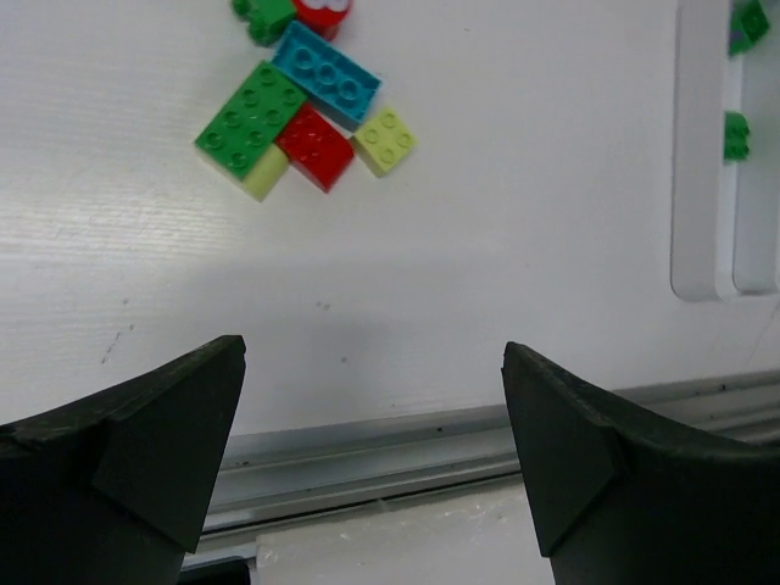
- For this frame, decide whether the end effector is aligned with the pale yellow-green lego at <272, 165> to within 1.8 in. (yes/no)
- No
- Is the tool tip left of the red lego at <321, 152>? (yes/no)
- No
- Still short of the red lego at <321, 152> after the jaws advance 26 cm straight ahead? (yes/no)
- No
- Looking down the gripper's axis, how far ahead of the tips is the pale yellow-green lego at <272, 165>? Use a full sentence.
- The along-axis distance from the fingertips to the pale yellow-green lego at <272, 165> works out to 16.2 cm.
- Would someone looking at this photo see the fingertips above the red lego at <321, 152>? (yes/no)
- No.
